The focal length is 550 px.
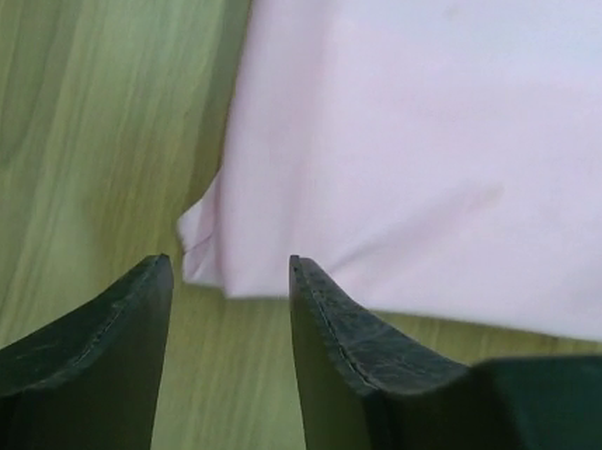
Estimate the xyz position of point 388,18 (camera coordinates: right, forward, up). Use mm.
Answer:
(36, 227, 85)

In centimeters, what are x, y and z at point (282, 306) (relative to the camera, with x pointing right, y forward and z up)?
(-0.9, 24.6, -3.6)

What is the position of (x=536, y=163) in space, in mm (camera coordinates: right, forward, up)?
(99, 239, 26)

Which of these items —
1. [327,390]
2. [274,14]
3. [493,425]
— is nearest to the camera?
[493,425]

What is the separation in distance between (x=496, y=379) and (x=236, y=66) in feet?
0.711

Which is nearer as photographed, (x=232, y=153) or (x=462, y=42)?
(x=232, y=153)

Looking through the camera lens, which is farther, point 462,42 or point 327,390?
point 462,42

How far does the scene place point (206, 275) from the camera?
0.221 metres

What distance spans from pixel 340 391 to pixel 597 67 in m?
0.226

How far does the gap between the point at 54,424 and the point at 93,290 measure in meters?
0.174

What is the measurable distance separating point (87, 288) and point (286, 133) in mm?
104

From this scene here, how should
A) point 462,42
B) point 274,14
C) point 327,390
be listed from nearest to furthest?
1. point 327,390
2. point 274,14
3. point 462,42

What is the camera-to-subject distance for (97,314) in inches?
3.84

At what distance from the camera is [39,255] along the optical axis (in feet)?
0.711

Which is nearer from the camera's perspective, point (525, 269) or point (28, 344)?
point (28, 344)

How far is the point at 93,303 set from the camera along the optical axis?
104 millimetres

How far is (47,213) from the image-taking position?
21.6 cm

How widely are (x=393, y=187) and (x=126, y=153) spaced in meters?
0.113

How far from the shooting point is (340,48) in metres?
0.219

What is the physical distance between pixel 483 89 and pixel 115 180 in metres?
0.159

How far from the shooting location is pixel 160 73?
8.84 inches

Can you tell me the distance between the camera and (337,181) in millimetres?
226

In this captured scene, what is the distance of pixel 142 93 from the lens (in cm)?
22.3
